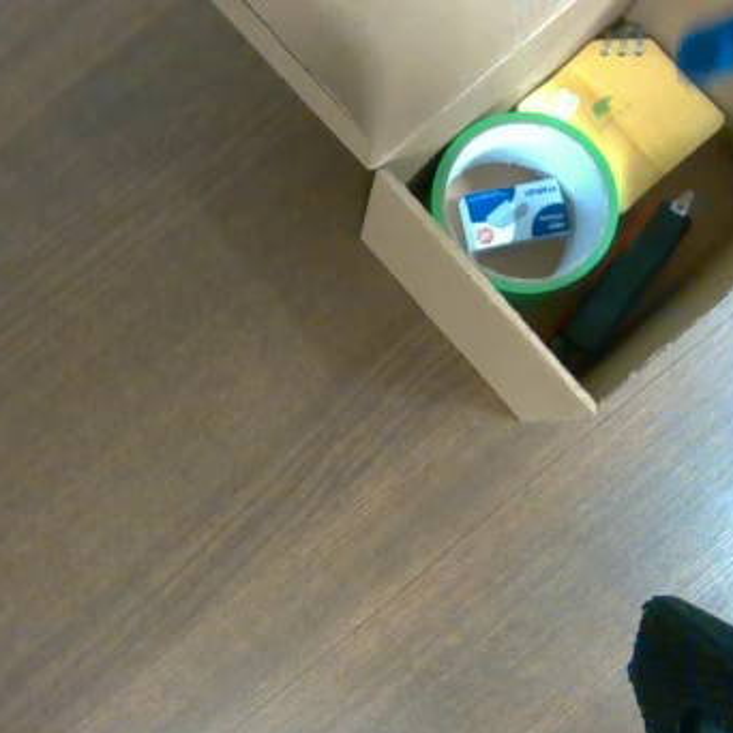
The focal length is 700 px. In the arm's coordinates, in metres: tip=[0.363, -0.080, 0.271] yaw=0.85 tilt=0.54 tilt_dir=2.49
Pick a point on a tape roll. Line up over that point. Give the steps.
Tape roll: at (528, 140)
Going straight down, the gripper lands at: (325, 494)
Error right in the picture ≈ 0.102 m
Error up in the picture ≈ 0.180 m
Picture right, in the arm's axes = (cos(yaw), sin(yaw)) = (cos(0.85), sin(0.85)) = (0.660, 0.751)
Picture up, in the arm's axes = (-sin(yaw), cos(yaw)) = (-0.751, 0.660)
Move = error right * picture right + error up * picture up = 0.102 * (0.660, 0.751) + 0.180 * (-0.751, 0.660) = (-0.068, 0.195) m
Target = tip + move = (0.363, -0.080) + (-0.068, 0.195) = (0.295, 0.115) m
Distance to move = sqrt((-0.068)^2 + 0.195^2) = 0.207 m
Lined up to begin with (within 0.02 m)? 0.207 >= 0.02, so no
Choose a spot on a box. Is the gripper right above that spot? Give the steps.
Box: at (399, 67)
Going straight down, the gripper lands at: (325, 494)
Error right in the picture ≈ 0.031 m
Error up in the picture ≈ 0.182 m
Picture right, in the arm's axes = (cos(yaw), sin(yaw)) = (cos(0.85), sin(0.85)) = (0.660, 0.751)
Picture up, in the arm's axes = (-sin(yaw), cos(yaw)) = (-0.751, 0.660)
Move = error right * picture right + error up * picture up = 0.031 * (0.660, 0.751) + 0.182 * (-0.751, 0.660) = (-0.116, 0.143) m
Target = tip + move = (0.363, -0.080) + (-0.116, 0.143) = (0.247, 0.063) m
Distance to move = sqrt((-0.116)^2 + 0.143^2) = 0.184 m
Lined up (within 0.02 m)? 0.184 >= 0.02, so no
